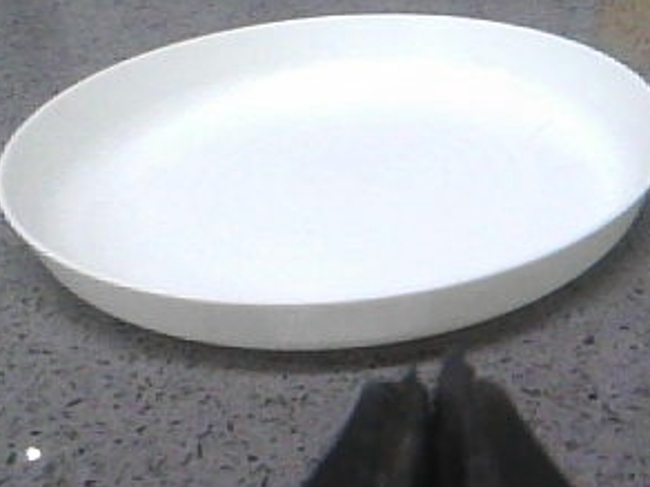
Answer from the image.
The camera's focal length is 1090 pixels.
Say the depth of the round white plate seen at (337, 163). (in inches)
13.3 inches
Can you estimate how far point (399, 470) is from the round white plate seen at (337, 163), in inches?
9.7 inches
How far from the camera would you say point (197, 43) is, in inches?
15.2 inches
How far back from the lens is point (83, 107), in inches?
13.8 inches
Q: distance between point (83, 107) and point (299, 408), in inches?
6.1 inches
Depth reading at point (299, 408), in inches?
9.2 inches
